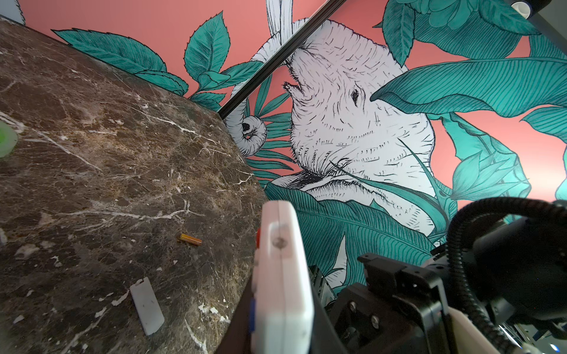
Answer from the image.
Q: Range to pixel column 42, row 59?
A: 33 cm.
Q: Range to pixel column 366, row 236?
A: 72 cm.
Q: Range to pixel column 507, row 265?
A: 14 cm.
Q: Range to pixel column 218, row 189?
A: 54 cm.
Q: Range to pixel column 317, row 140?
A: 78 cm.
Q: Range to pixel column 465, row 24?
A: 61 cm.
